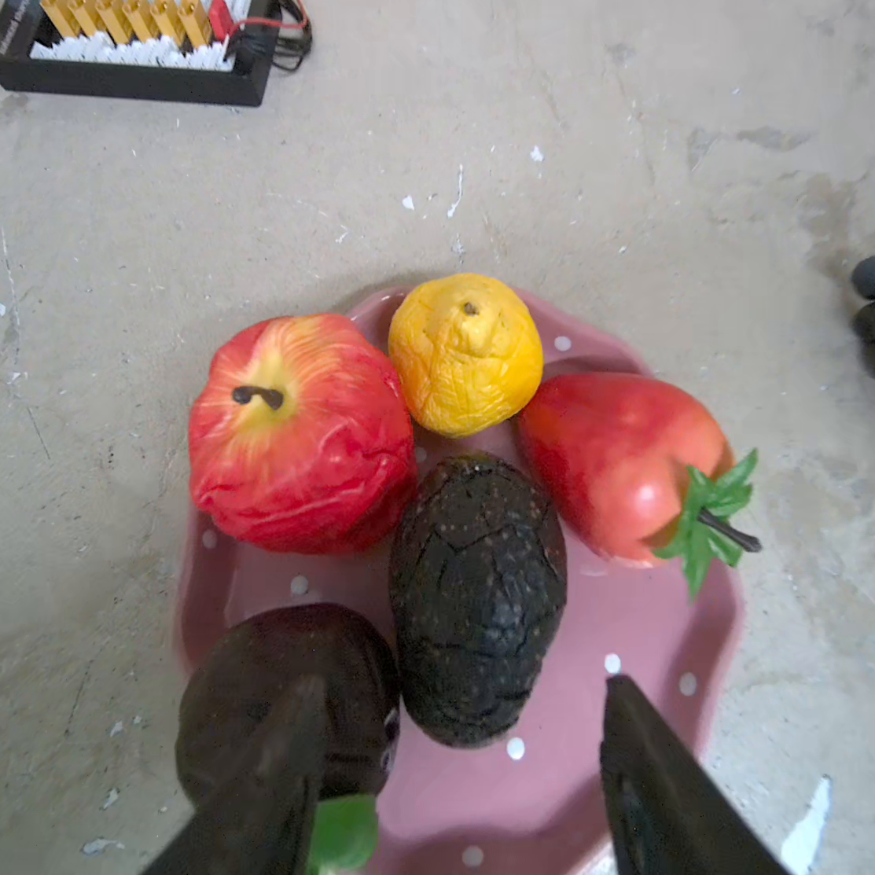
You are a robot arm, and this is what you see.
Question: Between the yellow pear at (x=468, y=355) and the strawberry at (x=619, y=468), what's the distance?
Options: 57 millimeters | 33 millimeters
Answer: 57 millimeters

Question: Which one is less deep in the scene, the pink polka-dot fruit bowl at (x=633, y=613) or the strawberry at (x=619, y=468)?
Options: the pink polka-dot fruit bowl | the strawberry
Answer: the strawberry

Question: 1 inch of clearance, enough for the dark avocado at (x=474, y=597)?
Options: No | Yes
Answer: No

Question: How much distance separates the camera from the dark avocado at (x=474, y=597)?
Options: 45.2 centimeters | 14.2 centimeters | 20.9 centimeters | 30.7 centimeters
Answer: 14.2 centimeters

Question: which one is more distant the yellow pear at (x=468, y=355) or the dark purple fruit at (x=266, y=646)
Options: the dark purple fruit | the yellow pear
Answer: the yellow pear

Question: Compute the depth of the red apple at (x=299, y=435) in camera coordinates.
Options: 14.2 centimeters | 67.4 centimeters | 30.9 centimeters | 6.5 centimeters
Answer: 14.2 centimeters

